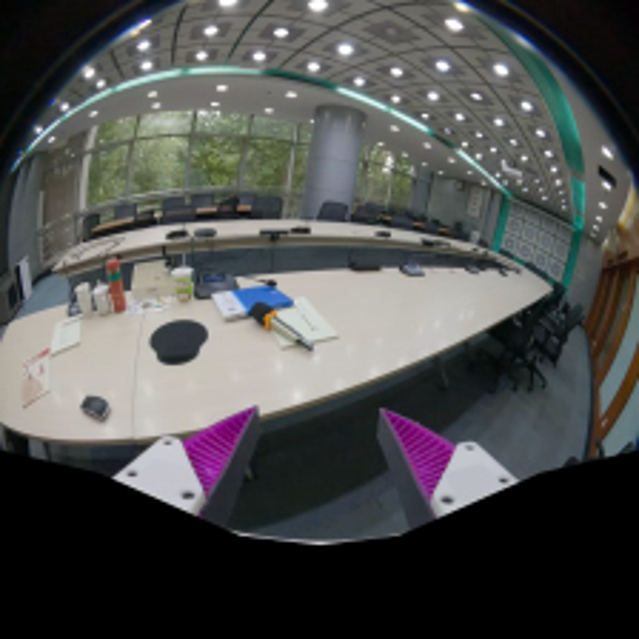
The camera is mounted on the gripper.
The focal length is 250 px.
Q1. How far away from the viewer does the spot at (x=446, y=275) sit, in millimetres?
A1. Approximately 1945 millimetres.

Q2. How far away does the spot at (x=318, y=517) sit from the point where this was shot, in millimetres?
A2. The spot at (x=318, y=517) sits about 908 millimetres away.

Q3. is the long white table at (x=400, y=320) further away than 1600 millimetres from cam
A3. Nope.

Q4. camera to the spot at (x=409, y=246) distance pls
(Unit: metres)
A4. About 3.123 metres from the camera.

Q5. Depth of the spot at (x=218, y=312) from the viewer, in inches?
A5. Roughly 36.0 inches from the viewpoint.

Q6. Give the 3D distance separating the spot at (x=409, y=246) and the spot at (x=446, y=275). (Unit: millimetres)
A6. About 1325 millimetres.

